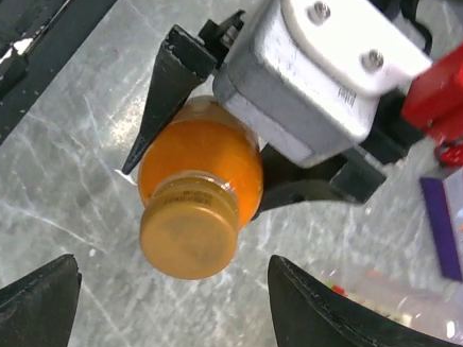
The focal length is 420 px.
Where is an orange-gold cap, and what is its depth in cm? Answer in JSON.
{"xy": [191, 217], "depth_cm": 15.8}
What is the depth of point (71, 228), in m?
0.428
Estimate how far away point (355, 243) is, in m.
0.599
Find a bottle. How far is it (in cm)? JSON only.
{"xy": [201, 171], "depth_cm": 18.1}
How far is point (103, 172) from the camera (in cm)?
43.4
